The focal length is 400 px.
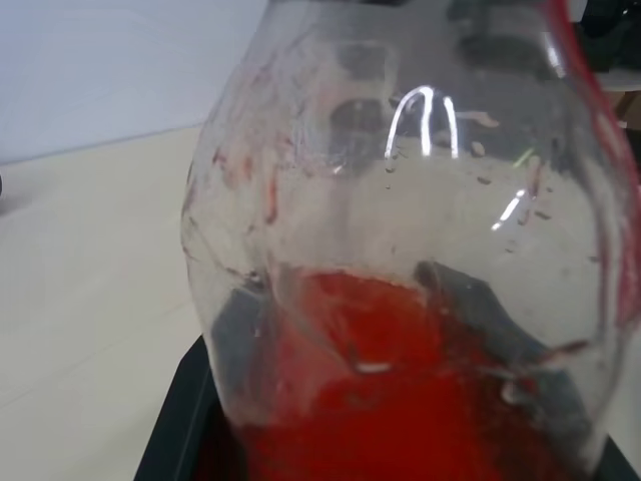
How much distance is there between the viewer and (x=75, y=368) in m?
0.233

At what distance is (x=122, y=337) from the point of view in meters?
0.255
